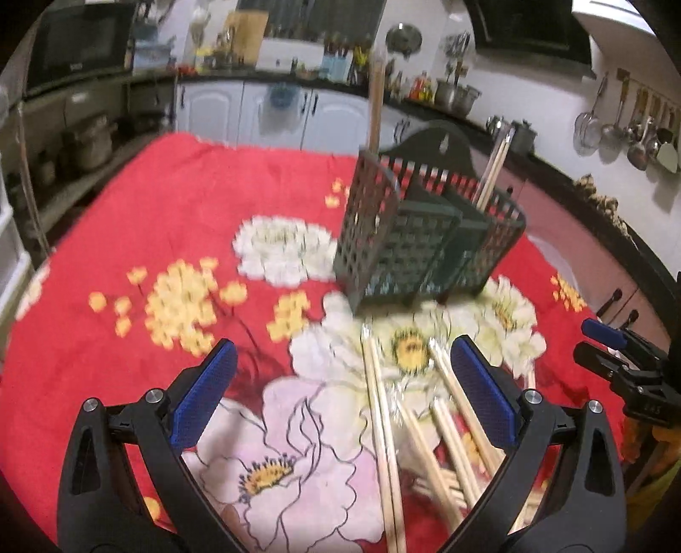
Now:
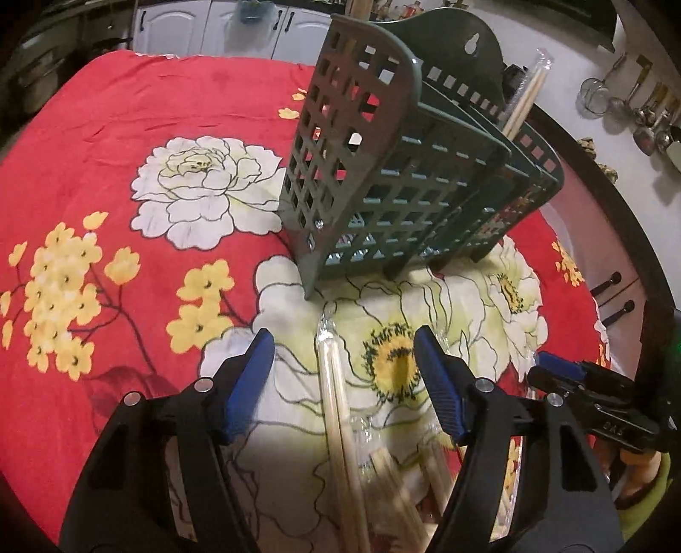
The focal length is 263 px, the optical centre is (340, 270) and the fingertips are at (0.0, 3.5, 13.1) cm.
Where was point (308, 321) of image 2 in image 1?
[355, 326]
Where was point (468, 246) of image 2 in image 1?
[463, 283]
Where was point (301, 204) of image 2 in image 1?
[349, 261]
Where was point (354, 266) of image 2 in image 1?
[382, 297]
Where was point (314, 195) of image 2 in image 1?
[357, 255]
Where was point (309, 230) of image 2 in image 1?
[355, 276]
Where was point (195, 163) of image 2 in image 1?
[276, 235]
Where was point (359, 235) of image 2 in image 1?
[383, 275]
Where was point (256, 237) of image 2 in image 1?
[321, 281]
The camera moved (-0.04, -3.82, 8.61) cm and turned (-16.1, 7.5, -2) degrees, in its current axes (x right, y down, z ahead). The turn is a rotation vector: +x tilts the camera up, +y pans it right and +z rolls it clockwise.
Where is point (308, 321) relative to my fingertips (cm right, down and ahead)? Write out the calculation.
Same point in image 1: (355, 326)
Lens distortion: small
With the camera's turn undone = (355, 326) rotated by (16.1, -7.5, 2) degrees = (320, 251)
Shift in y = 251 - 321 = -70 px
Pixels from centre = 251 - 270 = -19 px
Depth = (focal length · move down - pixels from centre · move ahead) / shift = (263 · (-3.82) - (-19) · 8.61) / (-70) = (-1004.66 - (-163.59)) / (-70) = -841.07 / (-70) = 12.0 cm
Right of the camera = (x - centre x) · depth / focal length = (308 - 340) · 12.0 / 263 = -1.5 cm
Down from the camera = (y - centre y) · depth / focal length = (321 - 270) · 12.0 / 263 = 2.3 cm
From the fingertips = (right, down, depth) - fingertips = (-1.5, 2.3, 12.0) - (0.0, 3.5, 13.1) = (-1.5, -1.2, -1.1) cm
If I closed now, would that point be between the fingertips? maybe
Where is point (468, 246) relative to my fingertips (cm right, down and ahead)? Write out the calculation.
Same point in image 1: (463, 283)
Lens distortion: small
With the camera's turn undone = (463, 283) rotated by (16.1, -7.5, 2) degrees = (426, 213)
Shift in x = 426 - 468 = -42 px
Pixels from centre = 426 - 340 = 86 px
Depth = (focal length · move right - pixels from centre · move ahead) / shift = (263 · (-0.04) - 86 · 8.61) / (-42) = (-10.52 - 740.46) / (-42) = -750.98 / (-42) = 17.9 cm
Right of the camera ≈ 9.6 cm
Down from the camera ≈ -1.8 cm
From the fingertips = (right, down, depth) - fingertips = (9.6, -1.8, 17.9) - (0.0, 3.5, 13.1) = (9.6, -5.3, 4.8) cm
If I closed now, would that point be between the fingertips? no
